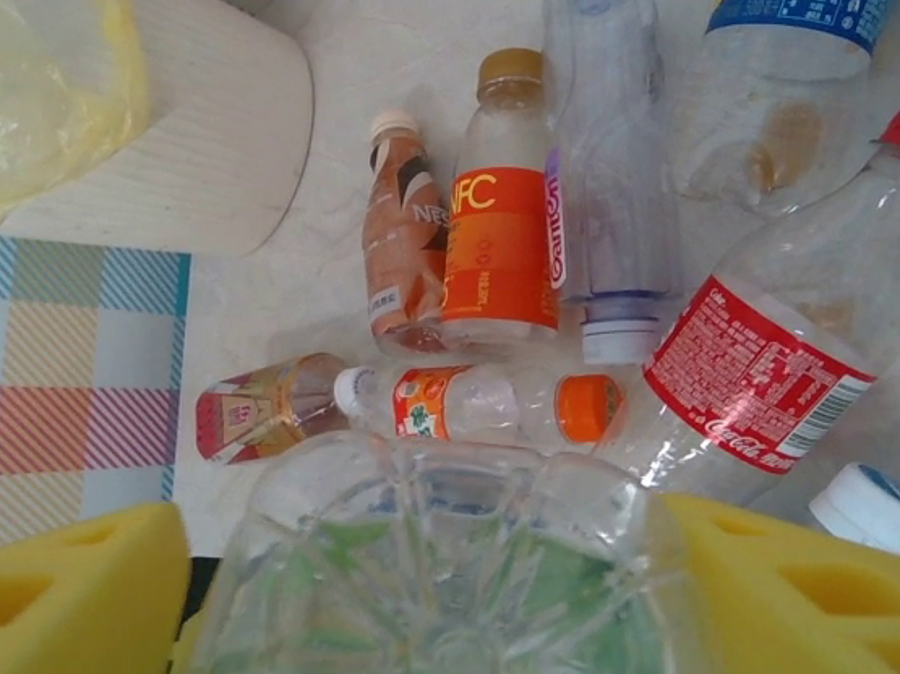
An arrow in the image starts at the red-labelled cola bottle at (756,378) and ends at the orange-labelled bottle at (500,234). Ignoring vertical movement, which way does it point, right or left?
left
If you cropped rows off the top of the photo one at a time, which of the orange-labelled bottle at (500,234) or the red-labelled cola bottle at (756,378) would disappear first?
the orange-labelled bottle
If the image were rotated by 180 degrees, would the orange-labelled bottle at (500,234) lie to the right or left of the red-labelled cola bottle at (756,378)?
right
